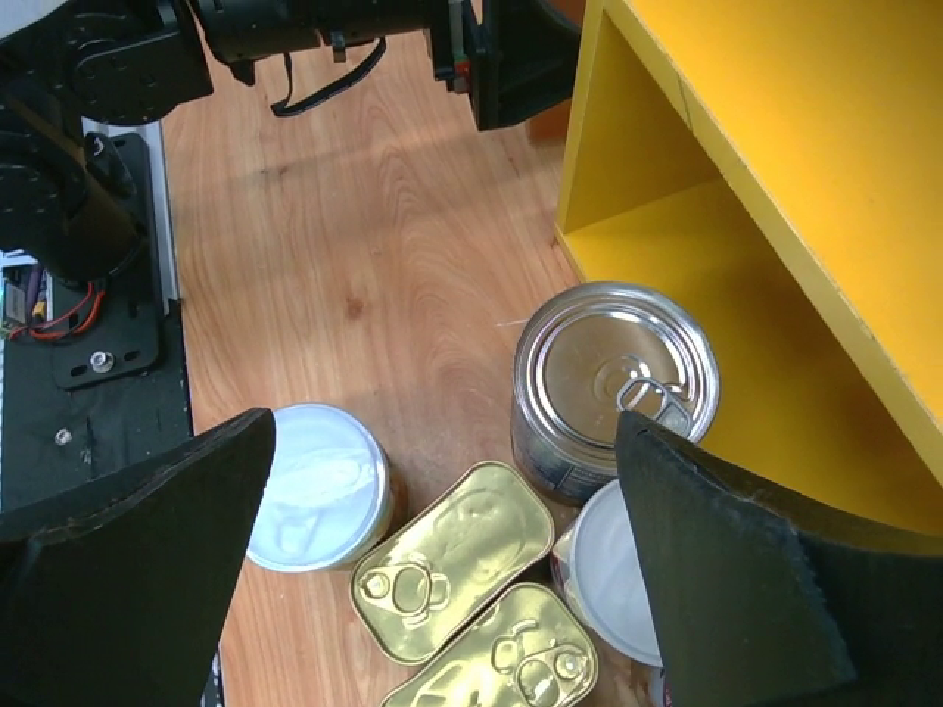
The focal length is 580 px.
Q1. If the hand keeps moving straight where it points, how far until the fingertips are level with the grey-lidded can? Use inches.
A1. 3.0

Q2. Looking at this frame, should the TCP go left to align with the grey-lidded can? (yes/no)
A2. no

